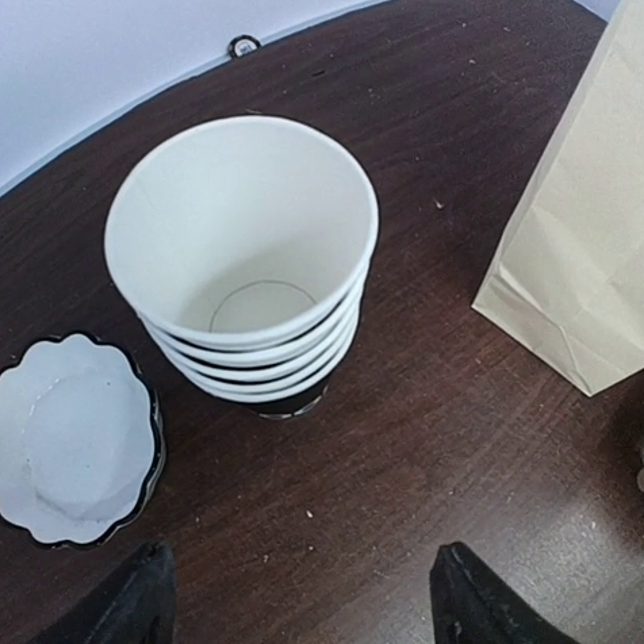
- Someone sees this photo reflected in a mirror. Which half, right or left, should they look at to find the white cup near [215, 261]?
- right
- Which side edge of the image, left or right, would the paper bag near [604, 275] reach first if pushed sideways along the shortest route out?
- right
